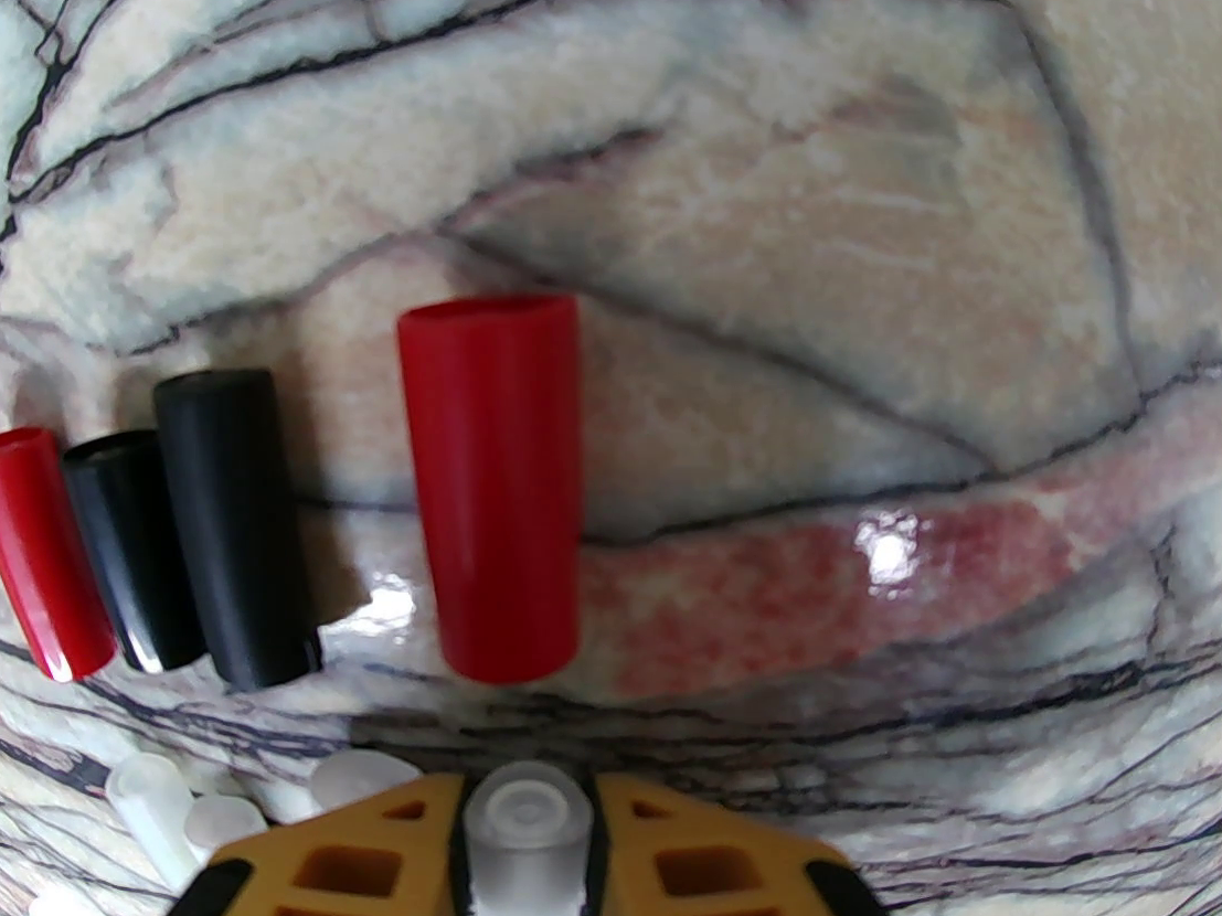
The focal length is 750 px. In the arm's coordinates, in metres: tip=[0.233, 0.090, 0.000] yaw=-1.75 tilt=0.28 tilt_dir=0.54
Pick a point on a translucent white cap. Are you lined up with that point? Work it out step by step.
Translucent white cap: at (524, 845)
Where the gripper would land: (551, 749)
Offset right in the image ≈ -0.001 m
Offset up in the image ≈ -0.005 m
Image right, in the arm's axes = (cos(yaw), sin(yaw)) = (cos(-1.75), sin(-1.75)) = (-0.178, -0.984)
Image up, in the arm's axes = (-sin(yaw), cos(yaw)) = (0.984, -0.178)
Move = offset right × image right + offset up × image up = -0.001 × (-0.178, -0.984) + (-0.005) × (0.984, -0.178) = (-0.005, 0.002) m
New position = tip + move = (0.233, 0.090) + (-0.005, 0.002) = (0.228, 0.092) m
Length of the move = √((-0.005)² + 0.002²) = 0.005 m
Lined up (within 0.02 m)? 0.005 < 0.02, so yes
